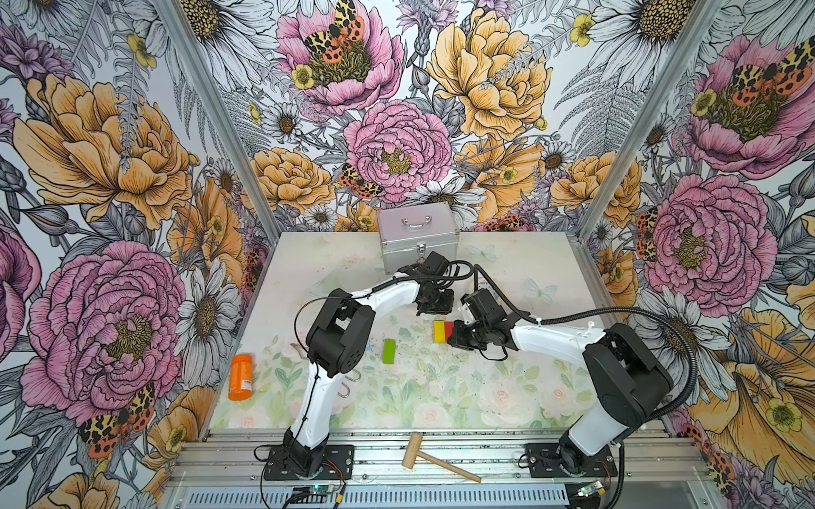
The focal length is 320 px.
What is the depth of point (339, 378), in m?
0.593
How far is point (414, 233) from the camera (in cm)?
103.6
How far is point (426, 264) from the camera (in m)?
0.813
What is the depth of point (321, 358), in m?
0.592
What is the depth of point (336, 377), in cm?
57.8
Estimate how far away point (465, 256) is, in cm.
116.1
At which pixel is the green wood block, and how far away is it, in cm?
(390, 347), 93.9 cm
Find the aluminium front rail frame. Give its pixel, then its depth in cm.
(457, 465), 76.3 cm
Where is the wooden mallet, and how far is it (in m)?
(413, 453), 0.751 m
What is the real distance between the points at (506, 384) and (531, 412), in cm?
8.8
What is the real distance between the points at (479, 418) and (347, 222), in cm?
80.5
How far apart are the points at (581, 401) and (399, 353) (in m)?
0.500
